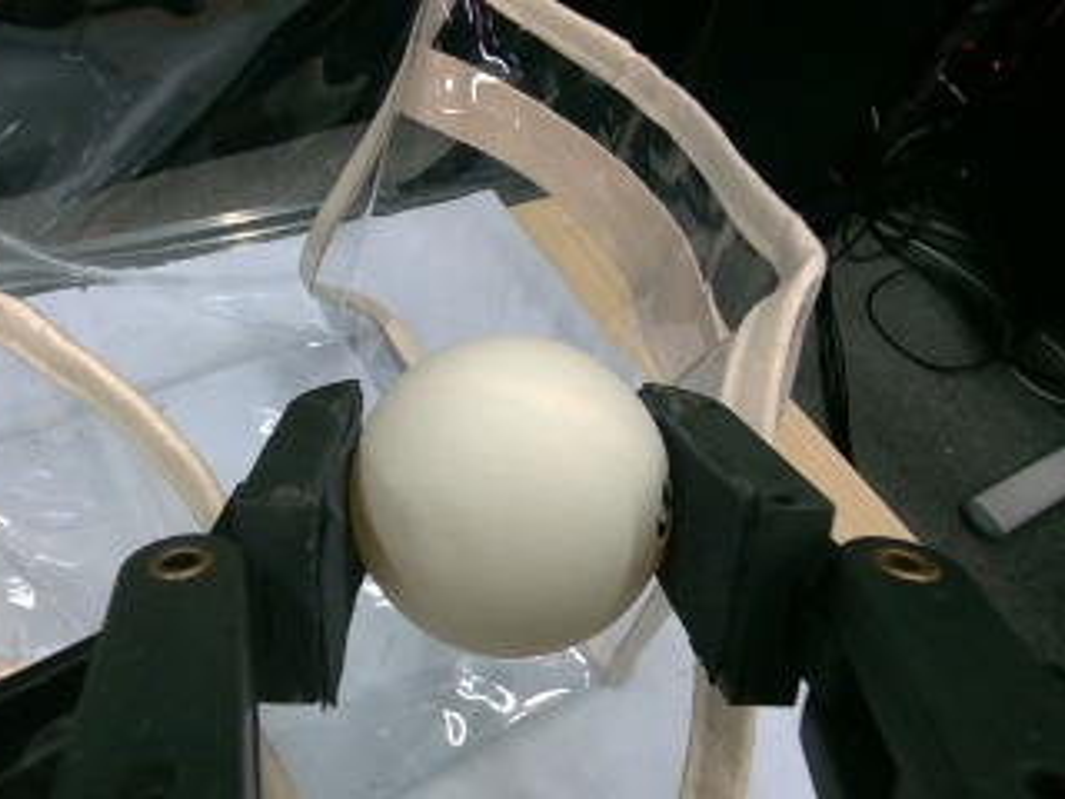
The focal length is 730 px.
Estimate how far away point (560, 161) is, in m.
0.256
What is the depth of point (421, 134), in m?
0.295
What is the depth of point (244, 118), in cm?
24.6
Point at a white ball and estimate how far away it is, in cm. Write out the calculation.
Position in the image: (507, 514)
Endpoints: (355, 490), (664, 504)
Apparent size = √((664 - 355)² + (504 - 490)²) = 309 px
Physical size ≈ 3.6 cm
Distance from the camera = focal length × physical size / apparent size = 730 × 3.6 / 309 = 8.5 cm
